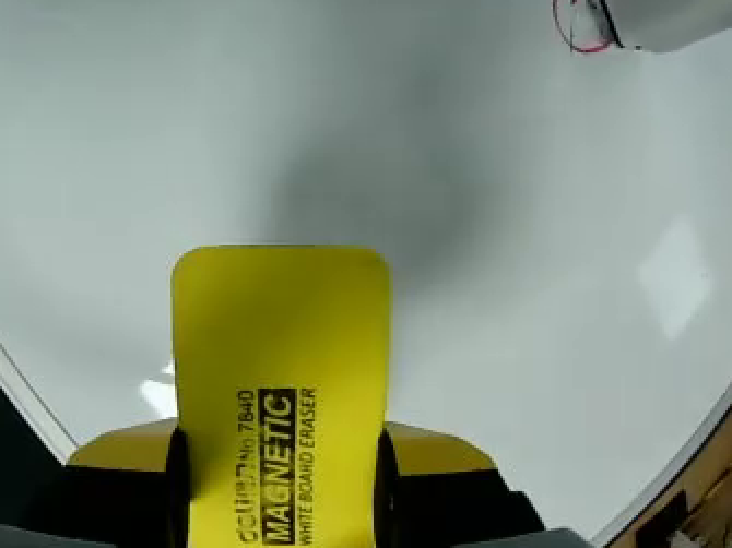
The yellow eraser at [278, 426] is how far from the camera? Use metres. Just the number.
0.094
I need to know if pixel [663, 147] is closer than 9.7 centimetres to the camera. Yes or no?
No.
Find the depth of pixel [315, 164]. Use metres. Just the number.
0.190
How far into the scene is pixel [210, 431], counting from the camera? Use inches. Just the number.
3.6
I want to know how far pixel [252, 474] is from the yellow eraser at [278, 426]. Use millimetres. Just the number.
13
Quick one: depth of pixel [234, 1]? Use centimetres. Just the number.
17.7
